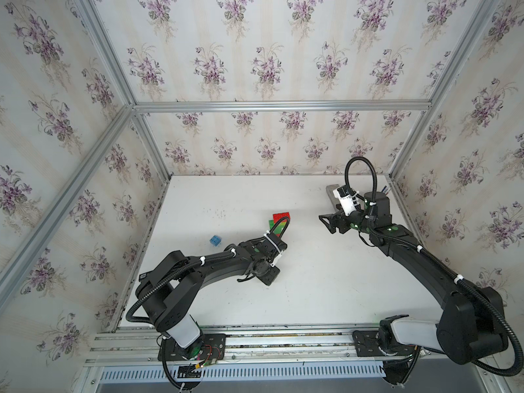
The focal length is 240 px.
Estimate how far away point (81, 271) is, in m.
0.725
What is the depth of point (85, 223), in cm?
74.0
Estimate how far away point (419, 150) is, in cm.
108.2
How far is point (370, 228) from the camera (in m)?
0.632
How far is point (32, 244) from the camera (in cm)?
53.9
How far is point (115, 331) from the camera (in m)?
0.797
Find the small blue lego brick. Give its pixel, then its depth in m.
(215, 239), 0.970 m
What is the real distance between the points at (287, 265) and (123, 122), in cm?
79.3
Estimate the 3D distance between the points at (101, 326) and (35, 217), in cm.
43.1
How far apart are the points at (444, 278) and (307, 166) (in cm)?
84.8
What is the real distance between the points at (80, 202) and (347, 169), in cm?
79.5
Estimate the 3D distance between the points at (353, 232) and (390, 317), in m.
0.260
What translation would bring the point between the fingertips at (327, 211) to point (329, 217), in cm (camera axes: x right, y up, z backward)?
-1.5, -1.4, 10.1
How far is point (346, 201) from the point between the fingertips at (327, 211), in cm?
11.3
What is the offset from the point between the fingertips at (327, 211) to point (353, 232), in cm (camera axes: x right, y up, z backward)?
6.3, -6.0, 8.7
